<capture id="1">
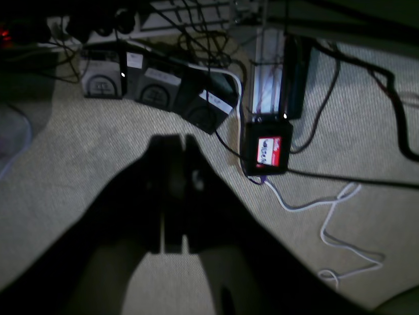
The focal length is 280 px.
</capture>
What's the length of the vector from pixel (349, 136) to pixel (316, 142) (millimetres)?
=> 95 millimeters
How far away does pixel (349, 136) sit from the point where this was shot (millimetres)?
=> 897 millimeters
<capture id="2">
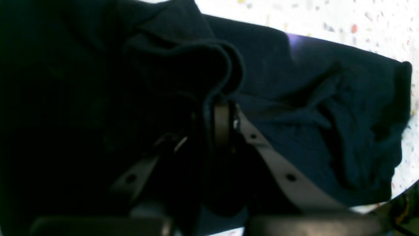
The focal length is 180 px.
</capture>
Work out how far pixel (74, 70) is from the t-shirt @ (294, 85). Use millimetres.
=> 166 millimeters
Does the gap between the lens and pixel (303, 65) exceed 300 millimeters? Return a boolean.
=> false
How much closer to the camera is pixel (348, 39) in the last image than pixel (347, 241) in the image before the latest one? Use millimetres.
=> 849 millimeters
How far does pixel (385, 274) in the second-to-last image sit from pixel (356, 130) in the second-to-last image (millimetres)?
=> 633 millimeters
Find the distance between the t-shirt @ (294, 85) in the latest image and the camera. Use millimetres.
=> 161 millimeters
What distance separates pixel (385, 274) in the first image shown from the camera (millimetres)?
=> 1139 millimeters
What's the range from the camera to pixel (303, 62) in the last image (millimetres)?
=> 162 millimeters
